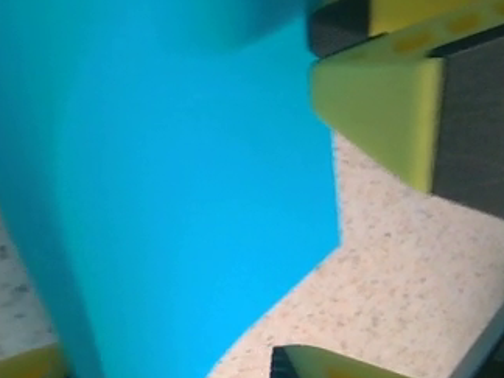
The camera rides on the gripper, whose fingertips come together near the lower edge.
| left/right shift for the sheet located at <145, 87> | Left: 1 centimetre. |
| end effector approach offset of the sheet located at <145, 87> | 8 centimetres. |
